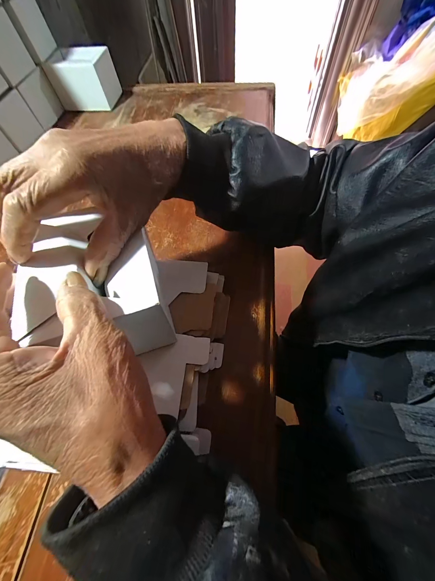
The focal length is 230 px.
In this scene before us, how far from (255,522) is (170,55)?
1767 mm

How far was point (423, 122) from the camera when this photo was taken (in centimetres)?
112.8

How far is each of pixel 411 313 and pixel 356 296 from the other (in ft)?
0.161

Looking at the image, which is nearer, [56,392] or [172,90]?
[56,392]

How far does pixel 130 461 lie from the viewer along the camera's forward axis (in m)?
0.101

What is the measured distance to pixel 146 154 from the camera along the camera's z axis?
0.160m

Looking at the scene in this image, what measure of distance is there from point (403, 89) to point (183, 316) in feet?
5.510

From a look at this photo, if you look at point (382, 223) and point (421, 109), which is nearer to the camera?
point (382, 223)

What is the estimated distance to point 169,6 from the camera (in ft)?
3.416

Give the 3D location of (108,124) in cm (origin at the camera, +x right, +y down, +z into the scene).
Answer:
(-24.0, -36.7, 50.0)

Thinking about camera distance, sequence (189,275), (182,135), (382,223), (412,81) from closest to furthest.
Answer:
(182,135), (382,223), (189,275), (412,81)

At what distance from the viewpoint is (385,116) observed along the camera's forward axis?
47.53 inches

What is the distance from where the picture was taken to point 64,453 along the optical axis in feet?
0.313

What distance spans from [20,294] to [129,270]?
71 mm

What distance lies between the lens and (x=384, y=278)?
0.676ft

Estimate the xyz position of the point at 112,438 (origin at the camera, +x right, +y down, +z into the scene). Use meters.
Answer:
(-0.046, 0.065, 0.100)

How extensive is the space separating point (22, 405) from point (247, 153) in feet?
0.762

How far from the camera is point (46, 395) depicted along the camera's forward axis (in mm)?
100

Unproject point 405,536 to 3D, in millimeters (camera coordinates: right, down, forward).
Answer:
(129, 169, 156)

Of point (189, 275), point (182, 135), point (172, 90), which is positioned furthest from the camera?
point (172, 90)

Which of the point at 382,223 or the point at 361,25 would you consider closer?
the point at 382,223

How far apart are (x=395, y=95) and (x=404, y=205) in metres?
1.538

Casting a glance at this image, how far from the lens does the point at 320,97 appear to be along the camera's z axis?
1.608 metres
